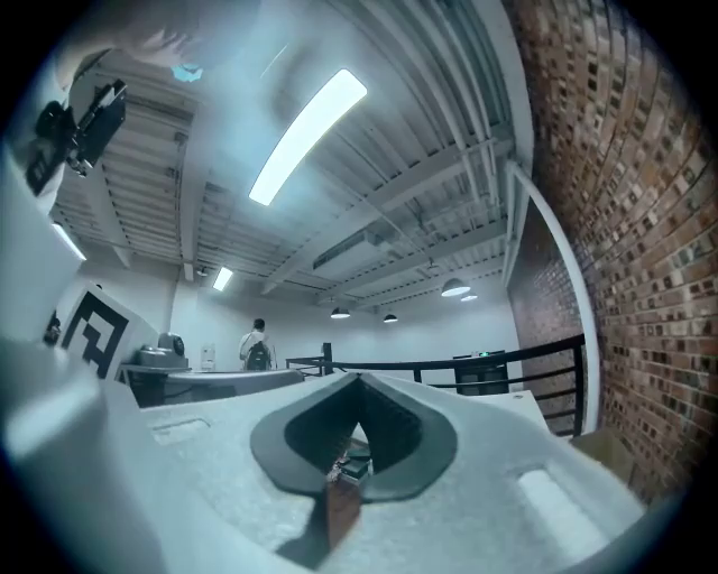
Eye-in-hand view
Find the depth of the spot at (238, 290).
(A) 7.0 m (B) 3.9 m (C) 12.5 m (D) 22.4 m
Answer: (B) 3.9 m
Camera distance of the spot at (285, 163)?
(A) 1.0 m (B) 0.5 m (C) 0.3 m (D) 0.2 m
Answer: (A) 1.0 m
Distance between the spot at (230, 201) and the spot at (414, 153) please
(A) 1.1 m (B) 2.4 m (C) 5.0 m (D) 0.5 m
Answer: (B) 2.4 m
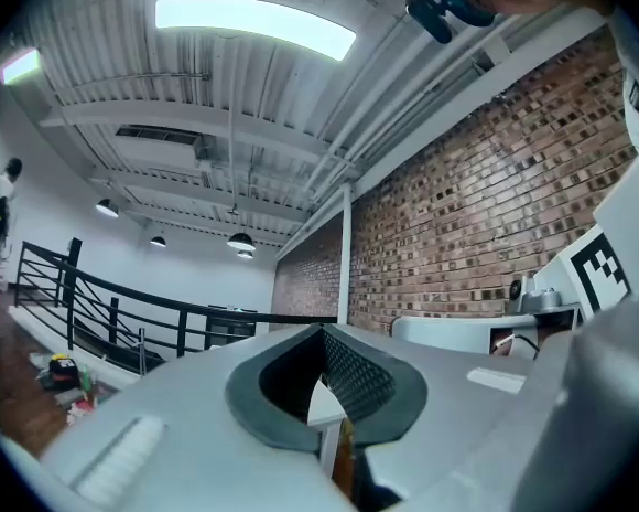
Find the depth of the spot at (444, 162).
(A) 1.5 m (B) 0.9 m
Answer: (B) 0.9 m
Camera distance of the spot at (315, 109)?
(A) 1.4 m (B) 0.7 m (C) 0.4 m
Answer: (A) 1.4 m
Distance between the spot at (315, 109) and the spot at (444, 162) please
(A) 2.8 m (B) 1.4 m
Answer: (B) 1.4 m
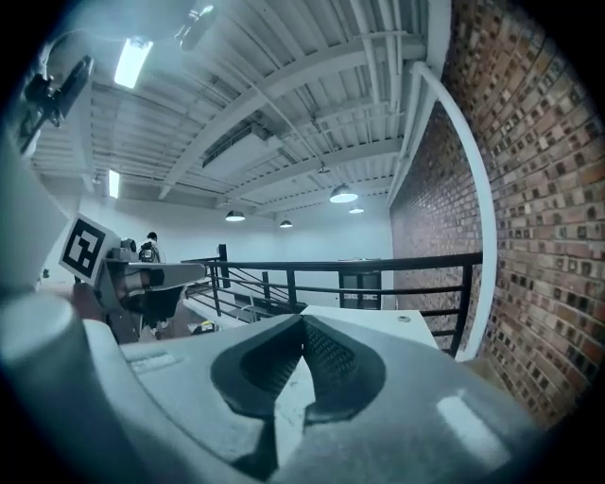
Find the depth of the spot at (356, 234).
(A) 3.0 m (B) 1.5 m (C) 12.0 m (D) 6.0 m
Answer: (D) 6.0 m
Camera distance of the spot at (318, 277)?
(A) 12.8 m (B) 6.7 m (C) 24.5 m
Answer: (B) 6.7 m
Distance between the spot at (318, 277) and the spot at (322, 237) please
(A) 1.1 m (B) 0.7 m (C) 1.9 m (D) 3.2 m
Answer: (C) 1.9 m
